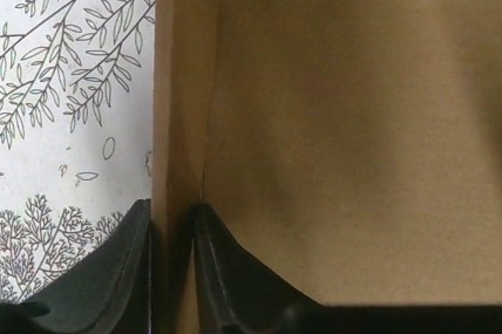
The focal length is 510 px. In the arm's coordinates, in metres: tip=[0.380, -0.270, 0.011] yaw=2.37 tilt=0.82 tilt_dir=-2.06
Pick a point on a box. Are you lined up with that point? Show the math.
Box: pixel (418, 46)
Going straight down, the gripper lands at: (183, 210)
Error right in the image ≈ 0.064 m
Error up in the image ≈ 0.049 m
Image right, in the arm's axes = (cos(yaw), sin(yaw)) = (cos(2.37), sin(2.37)) = (-0.717, 0.697)
Image up, in the arm's axes = (-sin(yaw), cos(yaw)) = (-0.697, -0.717)
Move = error right × image right + error up × image up = 0.064 × (-0.717, 0.697) + 0.049 × (-0.697, -0.717) = (-0.080, 0.009) m
Goal = tip + move = (0.380, -0.270) + (-0.080, 0.009) = (0.300, -0.261) m
Distance to move = √((-0.080)² + 0.009²) = 0.081 m
Lined up (within 0.02 m)? 0.081 ≥ 0.02, so no
